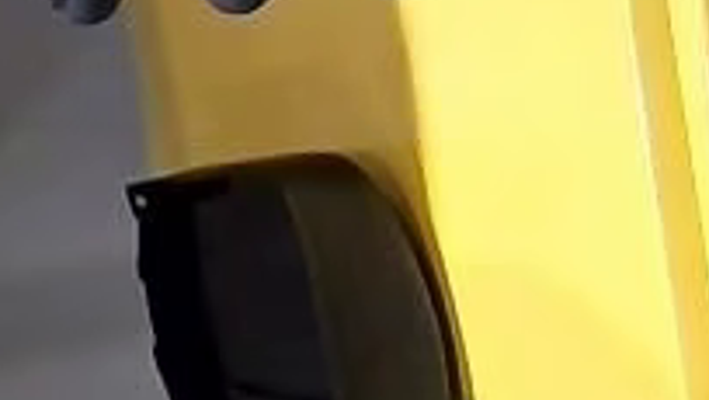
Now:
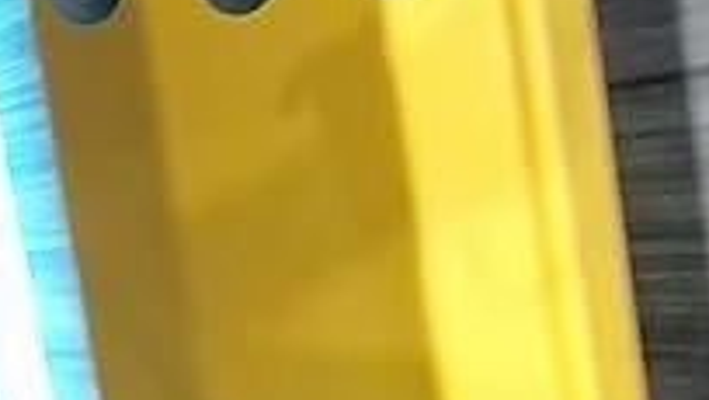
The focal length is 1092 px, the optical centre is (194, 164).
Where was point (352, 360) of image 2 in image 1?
out of view
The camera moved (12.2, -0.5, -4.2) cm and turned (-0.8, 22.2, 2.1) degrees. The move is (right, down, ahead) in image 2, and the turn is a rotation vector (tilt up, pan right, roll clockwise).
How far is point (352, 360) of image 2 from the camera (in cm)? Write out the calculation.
Match in image 1: out of view, so can't triangulate
Estimated depth ≈ 54.2 cm
